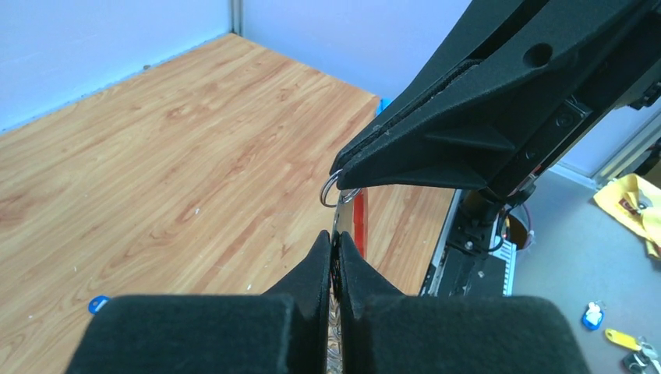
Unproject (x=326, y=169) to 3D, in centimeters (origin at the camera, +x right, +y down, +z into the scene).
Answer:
(-1.8, -3.9, 63.5)

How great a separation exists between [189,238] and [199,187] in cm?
9.9

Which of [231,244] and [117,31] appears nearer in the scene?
[231,244]

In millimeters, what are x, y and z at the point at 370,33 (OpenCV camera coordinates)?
(83, -380, 813)

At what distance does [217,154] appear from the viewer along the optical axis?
60.6 centimetres

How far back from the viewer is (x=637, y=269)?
0.607 m

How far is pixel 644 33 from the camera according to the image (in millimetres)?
117

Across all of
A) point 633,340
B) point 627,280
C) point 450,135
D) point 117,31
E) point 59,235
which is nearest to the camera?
point 450,135

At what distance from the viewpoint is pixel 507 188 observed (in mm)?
158

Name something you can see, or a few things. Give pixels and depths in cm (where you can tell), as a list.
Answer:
- small silvery ring (330, 192)
- yellow cloth (633, 204): 71.6 cm
- blue-and-white key (98, 303)

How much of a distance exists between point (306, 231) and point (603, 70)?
444 millimetres

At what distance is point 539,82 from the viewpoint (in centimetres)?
12.9

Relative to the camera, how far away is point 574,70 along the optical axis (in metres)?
0.120

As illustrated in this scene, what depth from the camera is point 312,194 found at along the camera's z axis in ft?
1.918

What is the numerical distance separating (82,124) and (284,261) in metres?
0.452

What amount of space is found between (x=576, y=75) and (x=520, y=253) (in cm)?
54.0

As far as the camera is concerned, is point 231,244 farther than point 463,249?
No

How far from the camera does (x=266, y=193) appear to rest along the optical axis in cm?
56.7
